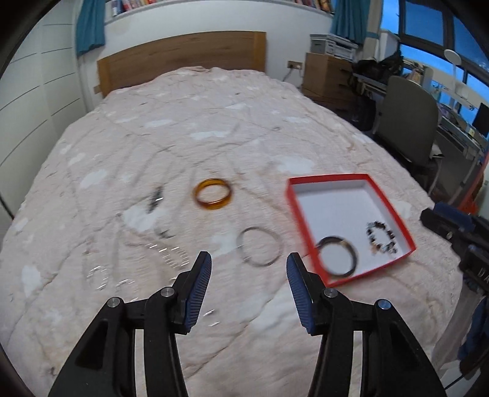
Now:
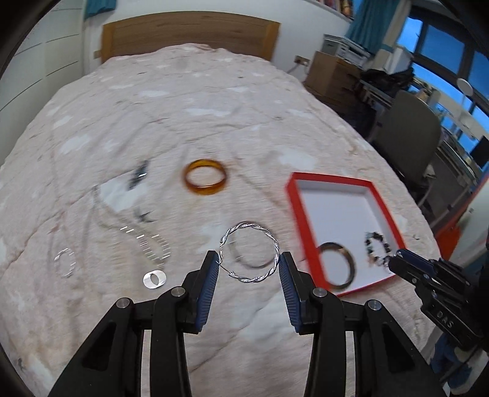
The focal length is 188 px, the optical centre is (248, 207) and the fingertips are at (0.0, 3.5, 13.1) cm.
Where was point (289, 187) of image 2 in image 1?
[288, 192]
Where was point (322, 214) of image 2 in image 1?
[322, 212]
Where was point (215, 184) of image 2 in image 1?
[221, 199]
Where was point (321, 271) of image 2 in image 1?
[323, 263]
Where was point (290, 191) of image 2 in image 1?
[289, 196]
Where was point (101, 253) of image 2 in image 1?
[130, 267]
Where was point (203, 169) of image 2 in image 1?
[211, 188]
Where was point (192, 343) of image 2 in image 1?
[209, 333]
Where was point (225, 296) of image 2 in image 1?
[235, 292]
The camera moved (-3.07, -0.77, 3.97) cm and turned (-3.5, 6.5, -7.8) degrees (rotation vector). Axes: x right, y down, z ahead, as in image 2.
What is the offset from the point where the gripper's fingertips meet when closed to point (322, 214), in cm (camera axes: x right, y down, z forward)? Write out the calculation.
Same point in image 1: (322, 212)
Lens distortion: small
Corrected for the turn = (322, 212) rotated by (3.5, -6.5, 7.8) degrees = (298, 209)
Disparity in x = 298 - 322 = -24 px
Pixels from centre = 298 - 248 = 50 px
Depth = (focal length * move right - pixels from centre * move ahead) / disparity = (188 * (-3.07) - 50 * 3.97) / (-24) = (-577.16 - 198.5) / (-24) = -775.66 / (-24) = 32.3 cm
Right of the camera: about 13.5 cm
Down from the camera: about 1.2 cm
From the fingertips = (right, down, depth) - fingertips = (13.5, 1.2, 32.3) - (0.0, 3.5, 13.1) = (13.5, -2.3, 19.2) cm
Between the fingers? no
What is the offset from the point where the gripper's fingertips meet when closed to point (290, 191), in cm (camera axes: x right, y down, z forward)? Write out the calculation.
Same point in image 1: (289, 196)
Lens distortion: small
Corrected for the turn = (289, 196) rotated by (3.5, -6.5, 7.8) degrees = (269, 189)
Disparity in x = 269 - 290 = -21 px
Pixels from centre = 269 - 248 = 21 px
Depth = (focal length * move right - pixels from centre * move ahead) / disparity = (188 * (-3.07) - 21 * 3.97) / (-21) = (-577.16 - 83.37) / (-21) = -660.53 / (-21) = 31.5 cm
Right of the camera: about 7.1 cm
Down from the camera: about -2.8 cm
From the fingertips = (right, down, depth) - fingertips = (7.1, -2.8, 31.5) - (0.0, 3.5, 13.1) = (7.1, -6.3, 18.4) cm
Between the fingers? no
